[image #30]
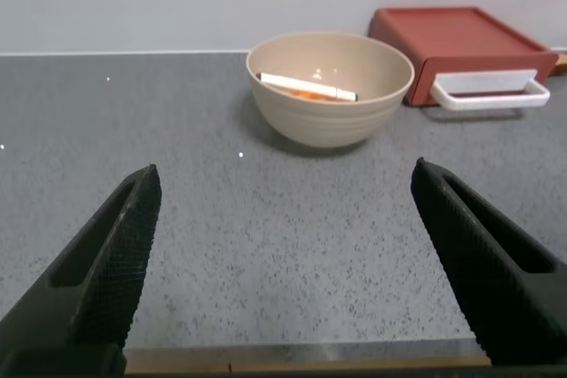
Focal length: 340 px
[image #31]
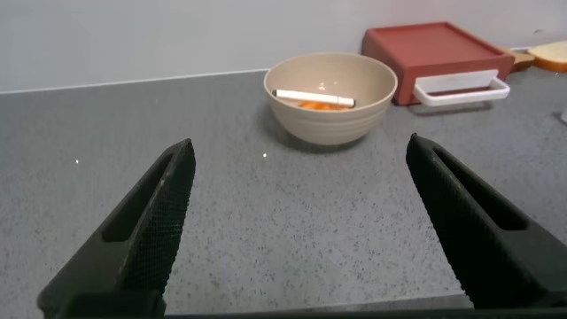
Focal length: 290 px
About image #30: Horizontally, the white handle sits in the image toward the right.
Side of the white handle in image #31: right.
